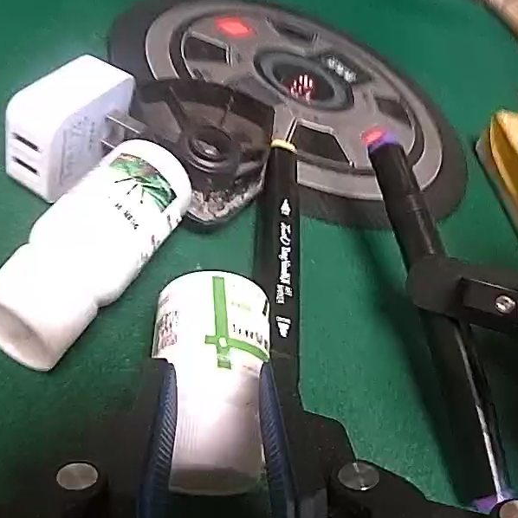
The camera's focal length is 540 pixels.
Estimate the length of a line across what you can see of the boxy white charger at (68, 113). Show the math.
Actual span ≈ 5.5 cm
Opposite edges: (11, 178), (112, 65)
Span in the image = √((112 - 11)² + (178 - 65)²) = 152 px
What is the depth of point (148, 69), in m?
0.261
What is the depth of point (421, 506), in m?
0.069
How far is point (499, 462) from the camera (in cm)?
14.5
